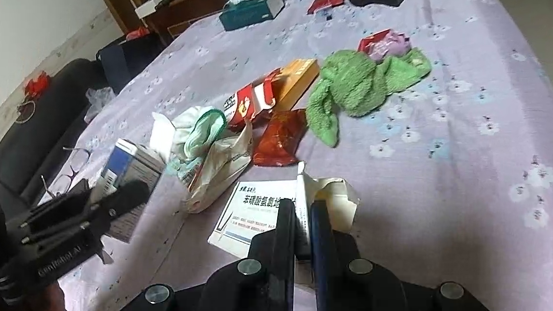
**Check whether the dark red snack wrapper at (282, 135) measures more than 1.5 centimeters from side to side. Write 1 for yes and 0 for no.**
1

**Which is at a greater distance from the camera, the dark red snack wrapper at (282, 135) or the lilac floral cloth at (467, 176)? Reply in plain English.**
That's the dark red snack wrapper.

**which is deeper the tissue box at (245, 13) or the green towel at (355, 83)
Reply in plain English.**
The tissue box, it's more distant.

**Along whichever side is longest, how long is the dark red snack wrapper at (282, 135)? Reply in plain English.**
6 centimeters, roughly.

